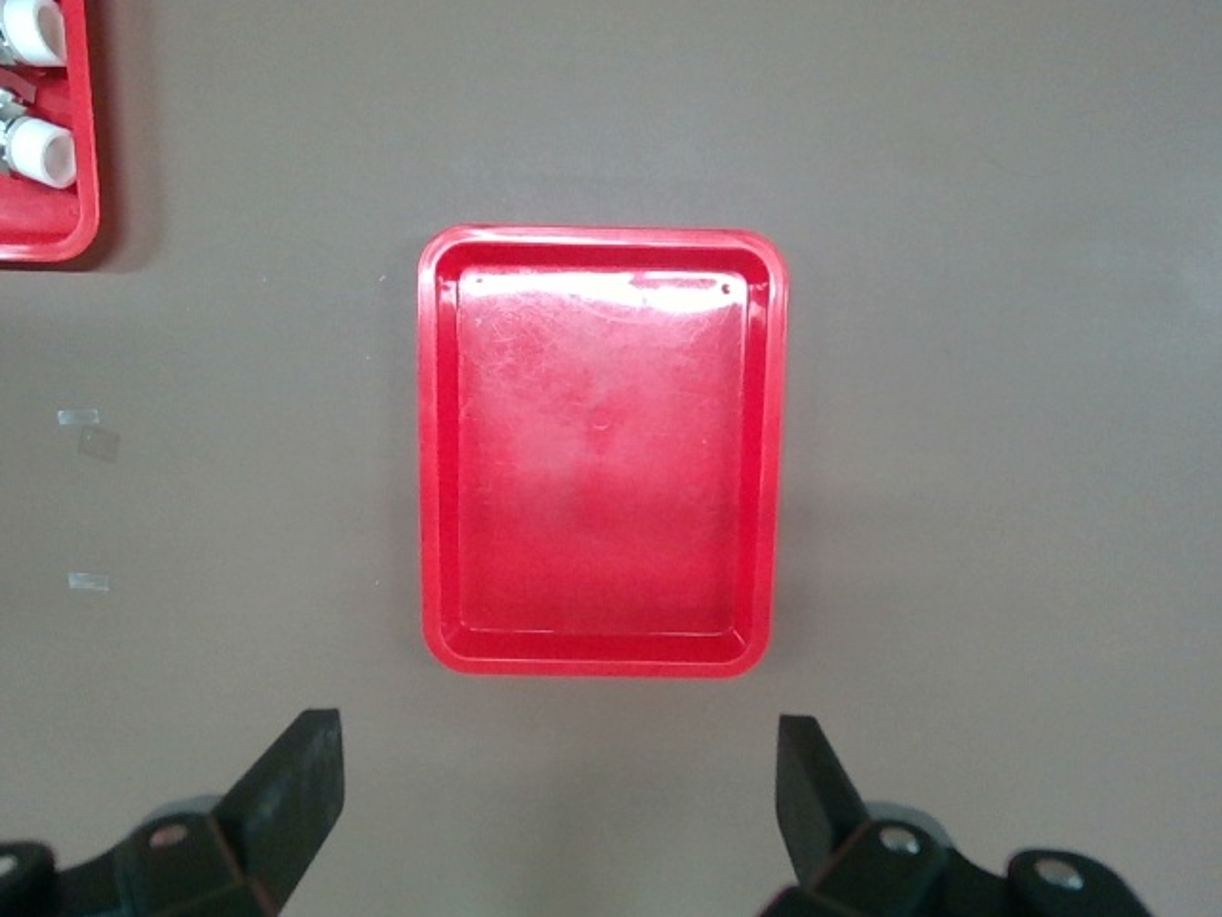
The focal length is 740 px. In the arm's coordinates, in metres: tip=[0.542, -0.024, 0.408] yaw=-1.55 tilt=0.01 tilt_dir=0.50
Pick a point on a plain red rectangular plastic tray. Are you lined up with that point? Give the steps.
Plain red rectangular plastic tray: at (604, 363)
Going straight down, the gripper lands at: (599, 483)
Error right in the picture ~ 0.005 m
Error up in the picture ~ 0.091 m
Picture right, in the arm's axes = (cos(yaw), sin(yaw)) = (cos(-1.55), sin(-1.55)) = (0.021, -1.000)
Picture up, in the arm's axes = (-sin(yaw), cos(yaw)) = (1.000, 0.021)
Move = error right * picture right + error up * picture up = 0.005 * (0.021, -1.000) + 0.091 * (1.000, 0.021) = (0.091, -0.003) m
Goal = tip + move = (0.542, -0.024) + (0.091, -0.003) = (0.633, -0.027) m
Distance to move = sqrt(0.091**2 + (-0.003)**2) = 0.091 m
Lined up (within 0.02 m)? 0.091 >= 0.02, so no
